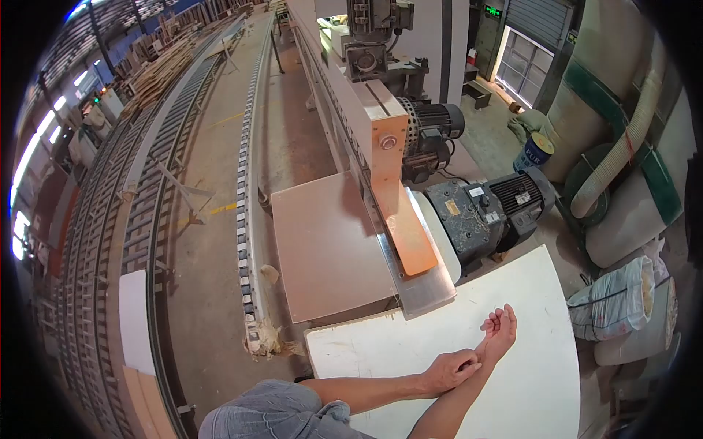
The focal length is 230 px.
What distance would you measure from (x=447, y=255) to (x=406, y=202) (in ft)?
0.58

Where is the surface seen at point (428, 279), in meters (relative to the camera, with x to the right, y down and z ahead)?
(0.169, 0.168, 0.510)

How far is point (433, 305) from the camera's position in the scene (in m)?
0.49

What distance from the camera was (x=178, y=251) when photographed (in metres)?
1.61

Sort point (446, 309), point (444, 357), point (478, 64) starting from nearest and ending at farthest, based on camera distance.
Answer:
1. point (444, 357)
2. point (446, 309)
3. point (478, 64)

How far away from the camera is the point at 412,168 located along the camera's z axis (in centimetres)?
73.6

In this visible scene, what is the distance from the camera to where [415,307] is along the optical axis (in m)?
0.48

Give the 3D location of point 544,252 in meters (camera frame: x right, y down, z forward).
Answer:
(0.596, 0.139, 0.530)

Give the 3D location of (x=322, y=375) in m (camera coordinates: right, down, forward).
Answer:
(-0.083, 0.389, 0.422)

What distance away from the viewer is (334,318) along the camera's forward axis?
48.9cm

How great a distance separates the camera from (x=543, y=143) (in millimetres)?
1522

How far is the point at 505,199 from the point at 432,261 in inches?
15.70

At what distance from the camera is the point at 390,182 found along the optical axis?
596 millimetres

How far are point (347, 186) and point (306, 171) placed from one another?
1294 mm

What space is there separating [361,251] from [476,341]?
38.3 centimetres

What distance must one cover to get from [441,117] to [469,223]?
32.0 cm

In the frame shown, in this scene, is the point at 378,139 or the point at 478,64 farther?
the point at 478,64

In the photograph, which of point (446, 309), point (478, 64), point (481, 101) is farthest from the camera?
point (478, 64)

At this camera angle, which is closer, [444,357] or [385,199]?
[444,357]

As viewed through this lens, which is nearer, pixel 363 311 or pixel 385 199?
pixel 363 311

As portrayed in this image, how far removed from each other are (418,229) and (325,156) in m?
1.56

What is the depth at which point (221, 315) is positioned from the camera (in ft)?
4.32

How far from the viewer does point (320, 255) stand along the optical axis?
1.803 ft
